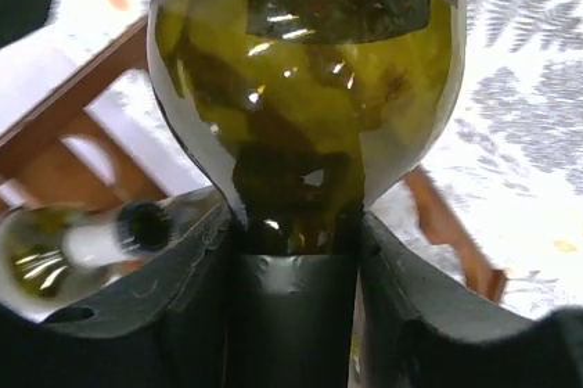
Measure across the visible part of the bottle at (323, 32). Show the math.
Real span: about 6.7 cm
Edges: (150, 30), (464, 34)
Span in the image = sqrt((464 - 150)^2 + (34 - 30)^2) = 314 px
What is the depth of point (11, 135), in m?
0.280
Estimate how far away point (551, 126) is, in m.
0.413
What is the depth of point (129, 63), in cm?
32.6
